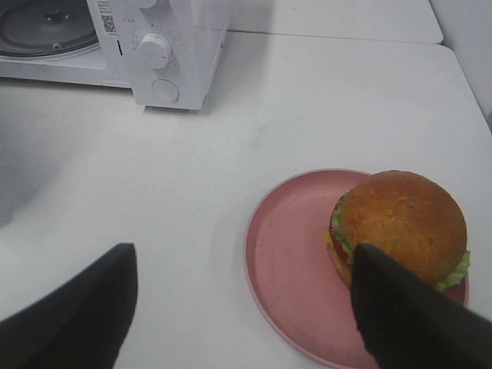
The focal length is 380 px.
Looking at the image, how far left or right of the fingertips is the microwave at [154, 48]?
98 mm left
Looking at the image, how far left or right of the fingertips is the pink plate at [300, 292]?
55 mm right
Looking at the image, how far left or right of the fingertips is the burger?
127 mm right
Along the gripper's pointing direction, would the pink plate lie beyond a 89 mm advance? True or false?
True
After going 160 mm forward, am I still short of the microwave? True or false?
True
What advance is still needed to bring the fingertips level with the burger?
Around 176 mm
